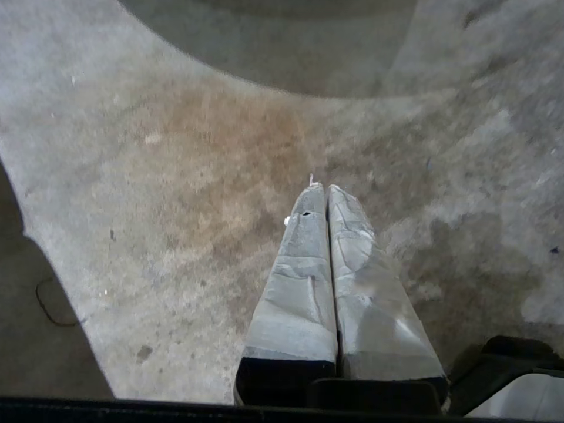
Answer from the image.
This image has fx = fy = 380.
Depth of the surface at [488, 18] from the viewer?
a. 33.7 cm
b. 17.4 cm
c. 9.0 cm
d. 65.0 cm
d. 65.0 cm
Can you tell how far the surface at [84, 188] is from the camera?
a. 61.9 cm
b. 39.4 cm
a. 61.9 cm
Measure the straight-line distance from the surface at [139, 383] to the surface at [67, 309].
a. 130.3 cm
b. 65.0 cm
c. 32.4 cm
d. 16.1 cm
d. 16.1 cm
